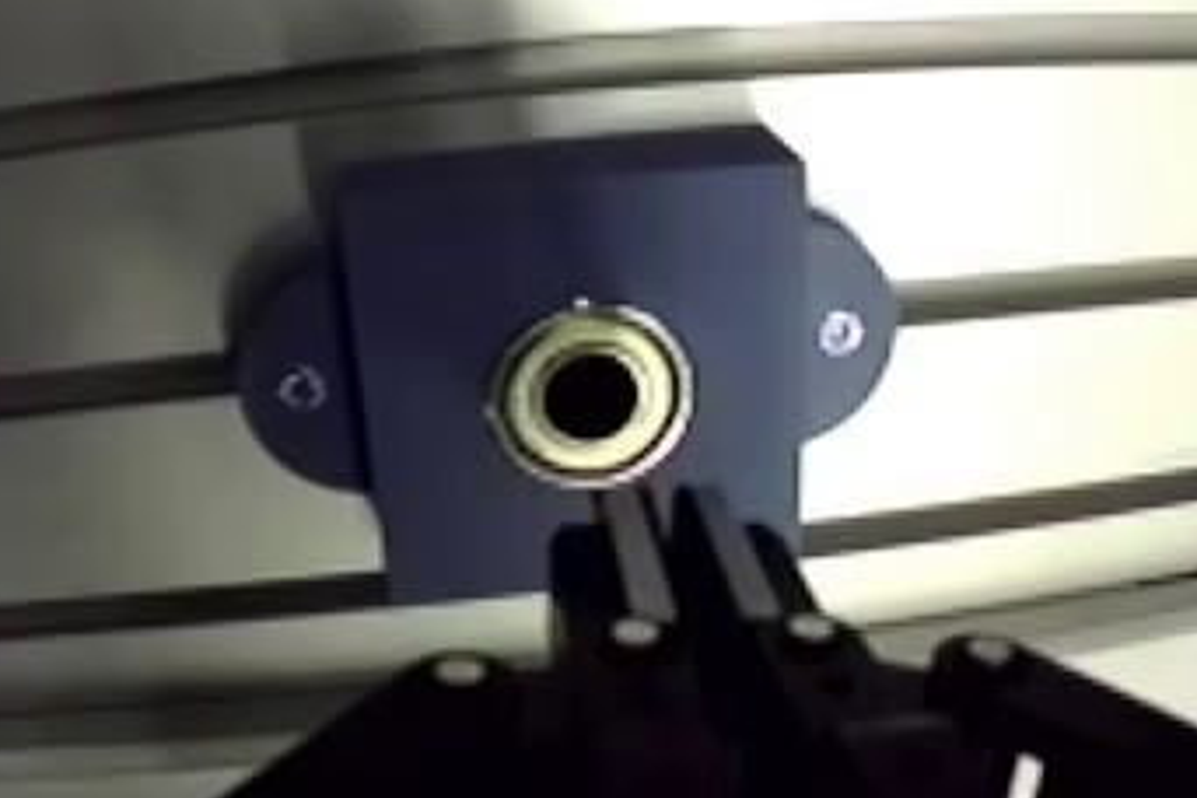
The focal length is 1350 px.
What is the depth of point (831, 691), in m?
0.126
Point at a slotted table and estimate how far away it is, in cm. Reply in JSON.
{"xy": [1048, 124], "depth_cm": 22.7}
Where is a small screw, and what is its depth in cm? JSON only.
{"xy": [309, 383], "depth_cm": 23.6}
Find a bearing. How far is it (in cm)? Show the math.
Location: (526, 397)
Opposite edges: (495, 395), (691, 395)
Size in pixels = 691 - 495 = 196 px
Actual size ≈ 3.3 cm
Distance from the camera = focal length × actual size / size in pixels = 1350 × 3.3 / 196 = 22.7 cm
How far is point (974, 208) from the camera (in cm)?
23.4
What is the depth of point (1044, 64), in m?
0.223
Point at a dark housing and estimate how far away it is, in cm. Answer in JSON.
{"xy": [701, 267], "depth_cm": 21.2}
